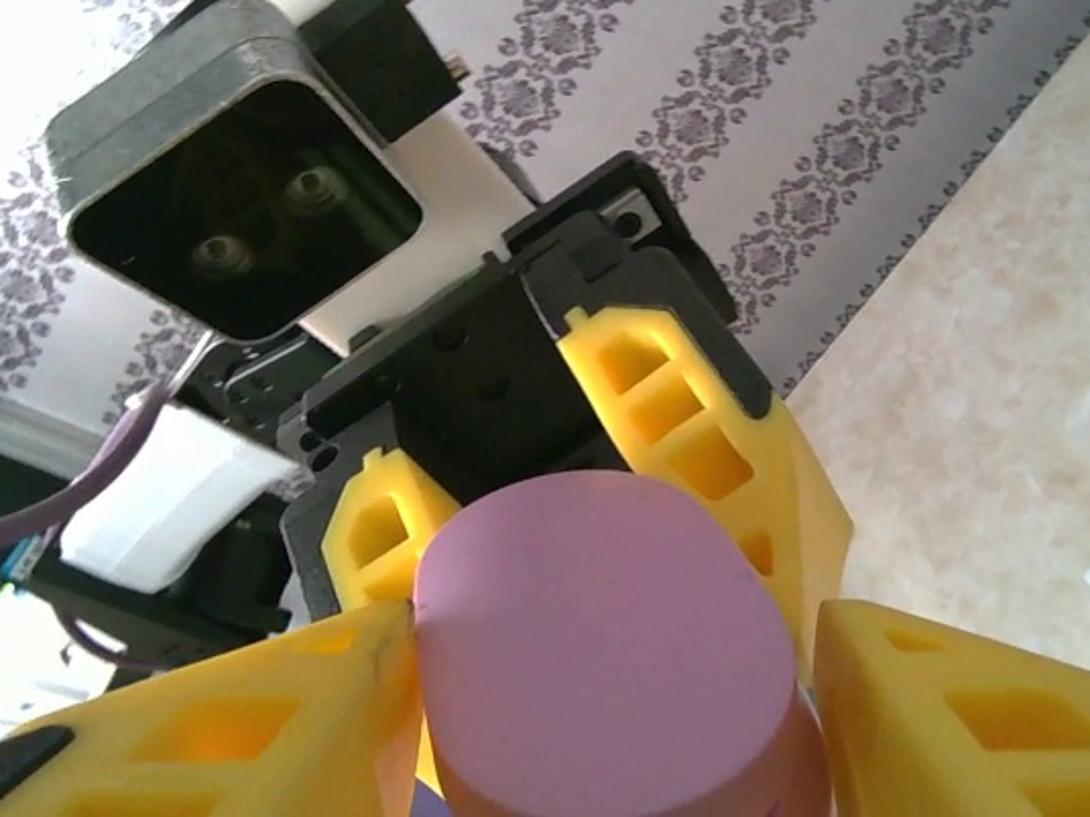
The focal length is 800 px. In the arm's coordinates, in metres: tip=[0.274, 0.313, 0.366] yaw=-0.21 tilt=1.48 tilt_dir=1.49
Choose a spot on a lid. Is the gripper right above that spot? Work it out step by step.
Lid: at (602, 637)
Where the gripper would land: (626, 639)
Error right in the picture ≈ 0.005 m (as if seen from straight overhead; perspective puts the point's pixel left of the landing spot)
Error up in the picture ≈ -0.005 m
Picture right, in the arm's axes = (cos(yaw), sin(yaw)) = (cos(-0.21), sin(-0.21)) = (0.978, -0.208)
Picture up, in the arm's axes = (-sin(yaw), cos(yaw)) = (0.208, 0.978)
Move = error right × picture right + error up × picture up = 0.005 × (0.978, -0.208) + (-0.005) × (0.208, 0.978) = (0.004, -0.006) m
New position = tip + move = (0.274, 0.313) + (0.004, -0.006) = (0.278, 0.307) m
Length of the move = √(0.004² + (-0.006)²) = 0.007 m
Lined up (within 0.02 m)? 0.007 < 0.02, so yes
